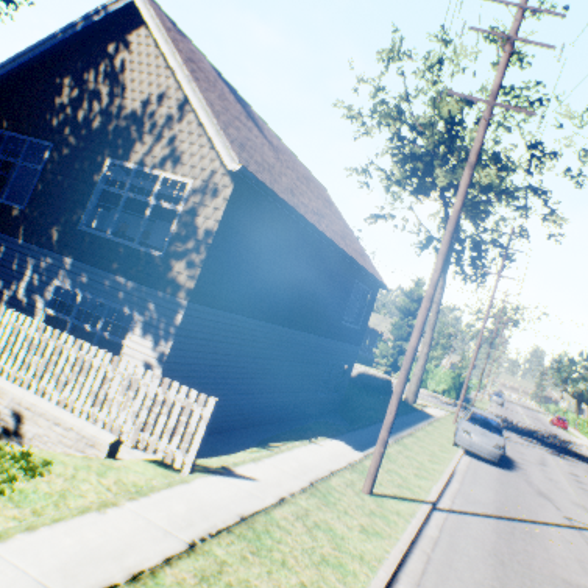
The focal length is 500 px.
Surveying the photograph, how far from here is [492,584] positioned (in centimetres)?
816

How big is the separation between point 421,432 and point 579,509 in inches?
250

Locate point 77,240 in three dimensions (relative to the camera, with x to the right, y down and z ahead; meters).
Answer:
(-5.61, -1.47, 13.92)

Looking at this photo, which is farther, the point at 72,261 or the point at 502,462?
the point at 502,462

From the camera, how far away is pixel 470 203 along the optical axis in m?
30.2

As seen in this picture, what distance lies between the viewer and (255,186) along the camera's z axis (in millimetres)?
12813

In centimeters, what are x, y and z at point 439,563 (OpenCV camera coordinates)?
(243, 441, 834)

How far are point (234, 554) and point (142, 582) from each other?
1352mm

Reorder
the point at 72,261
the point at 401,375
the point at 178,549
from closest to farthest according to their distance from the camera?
the point at 178,549
the point at 401,375
the point at 72,261

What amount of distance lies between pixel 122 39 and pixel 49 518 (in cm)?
1331

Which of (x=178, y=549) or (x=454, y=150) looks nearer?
(x=178, y=549)

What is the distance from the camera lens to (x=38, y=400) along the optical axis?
10.1m

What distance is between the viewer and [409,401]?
106 feet

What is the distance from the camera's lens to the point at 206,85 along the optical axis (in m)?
14.1

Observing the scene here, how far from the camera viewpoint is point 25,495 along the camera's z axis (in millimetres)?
6643

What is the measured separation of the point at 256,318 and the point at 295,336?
3248mm

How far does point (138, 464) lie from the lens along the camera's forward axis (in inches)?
348

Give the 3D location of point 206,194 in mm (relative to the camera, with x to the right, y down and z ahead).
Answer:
(-2098, -2523, 12588)

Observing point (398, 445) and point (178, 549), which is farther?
point (398, 445)

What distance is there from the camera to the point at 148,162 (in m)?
13.5

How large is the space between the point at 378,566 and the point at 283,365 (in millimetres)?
11036

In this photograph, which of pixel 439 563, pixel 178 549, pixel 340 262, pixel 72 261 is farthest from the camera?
pixel 340 262

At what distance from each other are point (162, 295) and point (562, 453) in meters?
31.5
